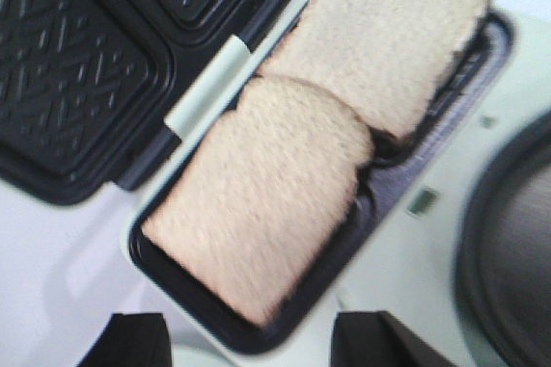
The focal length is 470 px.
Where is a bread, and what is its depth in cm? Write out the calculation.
Location: (264, 193)
Opposite edges: (200, 281), (333, 97)
Span in the image = √((333 − 200)² + (281 − 97)²) = 227 px
Actual span ≈ 11.5 cm
Distance from the camera = focal length × actual span / span in the image = 470 × 11.5 / 227 = 23.8 cm
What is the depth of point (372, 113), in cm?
26.1
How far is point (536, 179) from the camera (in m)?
0.234
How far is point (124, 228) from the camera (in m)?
0.319
